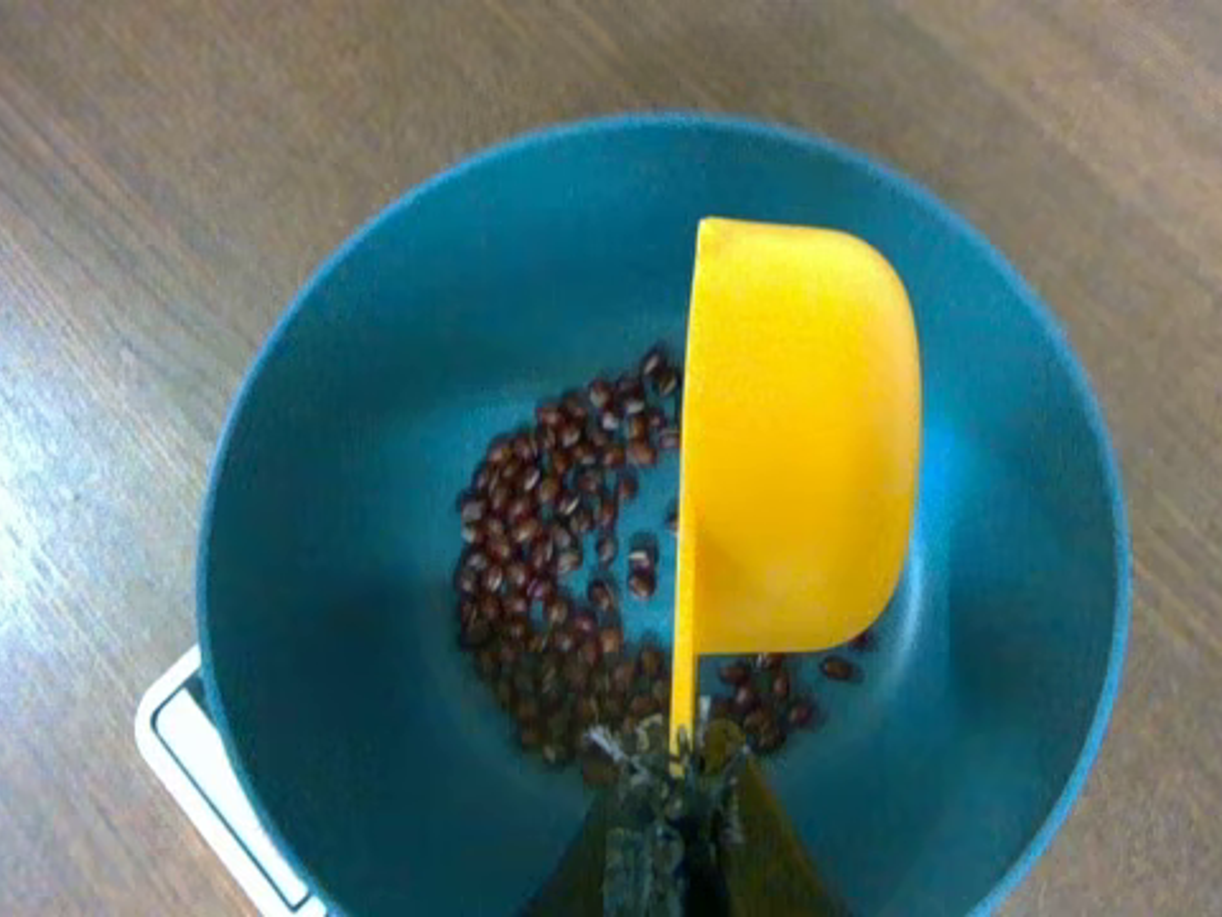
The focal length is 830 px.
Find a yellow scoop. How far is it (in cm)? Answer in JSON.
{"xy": [803, 352], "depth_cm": 10.8}
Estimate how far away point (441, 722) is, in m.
0.191
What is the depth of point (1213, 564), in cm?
24.9
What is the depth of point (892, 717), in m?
0.193
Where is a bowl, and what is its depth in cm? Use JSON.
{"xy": [505, 289], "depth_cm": 19.3}
